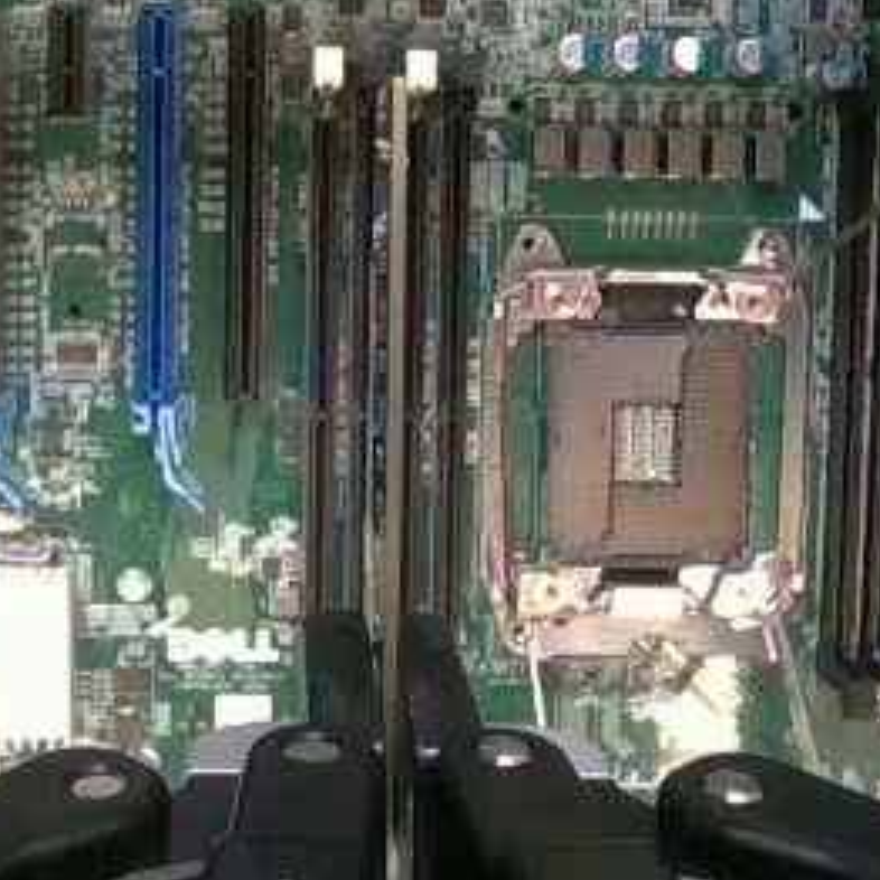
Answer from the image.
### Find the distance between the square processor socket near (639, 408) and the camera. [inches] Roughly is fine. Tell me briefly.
The depth of the square processor socket near (639, 408) is 12 in.

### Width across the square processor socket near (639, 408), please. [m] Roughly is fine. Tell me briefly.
The physical width of the square processor socket near (639, 408) comes out to 0.05 m.

